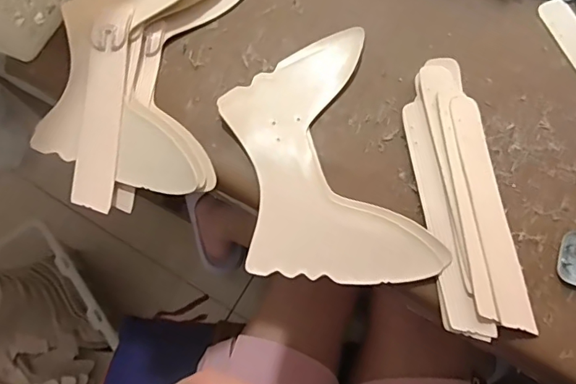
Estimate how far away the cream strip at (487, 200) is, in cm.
37.6
